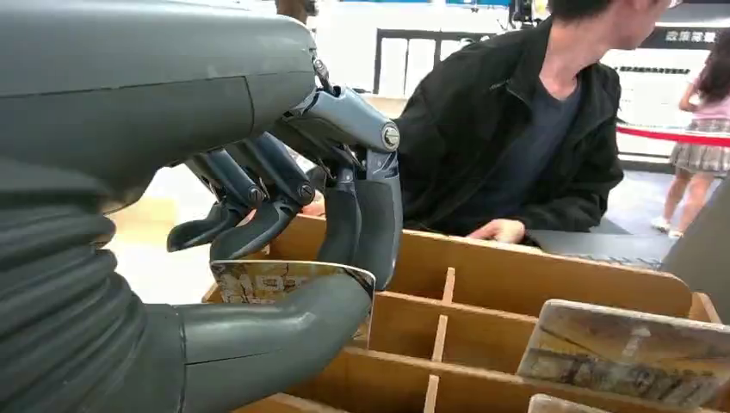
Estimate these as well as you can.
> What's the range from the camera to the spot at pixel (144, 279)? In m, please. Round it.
About 0.38 m
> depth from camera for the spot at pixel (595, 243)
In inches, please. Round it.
About 21 in
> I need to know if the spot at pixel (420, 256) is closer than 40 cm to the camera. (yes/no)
Yes
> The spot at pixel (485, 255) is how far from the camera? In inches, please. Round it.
About 7 in
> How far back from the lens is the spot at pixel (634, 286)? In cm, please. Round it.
About 16 cm
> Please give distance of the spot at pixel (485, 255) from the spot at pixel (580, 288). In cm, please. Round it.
About 4 cm
